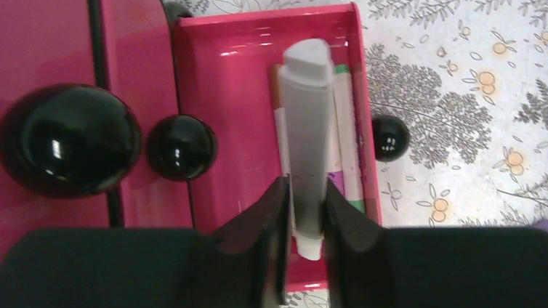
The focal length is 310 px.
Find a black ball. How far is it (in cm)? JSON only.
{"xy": [69, 128], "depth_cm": 7.4}
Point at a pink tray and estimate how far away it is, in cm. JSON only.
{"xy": [227, 46], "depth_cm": 22.3}
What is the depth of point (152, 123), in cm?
14.3
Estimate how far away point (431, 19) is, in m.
0.23
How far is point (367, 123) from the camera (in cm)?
18.2
